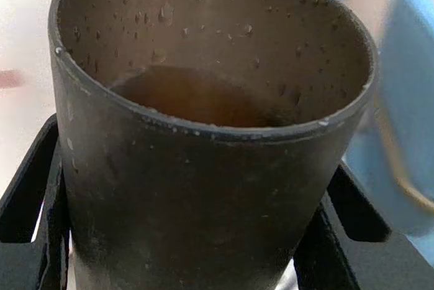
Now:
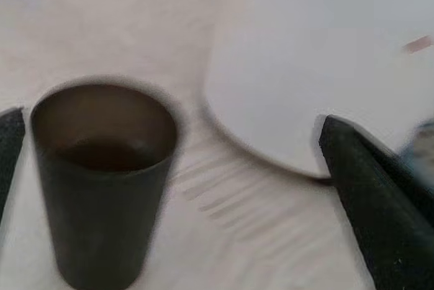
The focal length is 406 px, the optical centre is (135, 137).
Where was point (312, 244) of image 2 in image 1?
out of view
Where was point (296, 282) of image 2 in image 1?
out of view
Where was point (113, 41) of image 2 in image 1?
out of view
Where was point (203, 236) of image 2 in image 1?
out of view
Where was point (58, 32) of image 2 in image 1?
out of view
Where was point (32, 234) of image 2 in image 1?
out of view
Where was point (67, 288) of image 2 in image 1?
out of view
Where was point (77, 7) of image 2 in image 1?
out of view
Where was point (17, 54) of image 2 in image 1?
out of view
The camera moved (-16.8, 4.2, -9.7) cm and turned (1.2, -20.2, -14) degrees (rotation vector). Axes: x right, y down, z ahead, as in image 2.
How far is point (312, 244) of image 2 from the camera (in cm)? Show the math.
Match in image 1: out of view, so can't triangulate
Depth ~ 30.1 cm
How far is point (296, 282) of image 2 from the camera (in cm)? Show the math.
Match in image 1: out of view, so can't triangulate
Depth ~ 27.3 cm
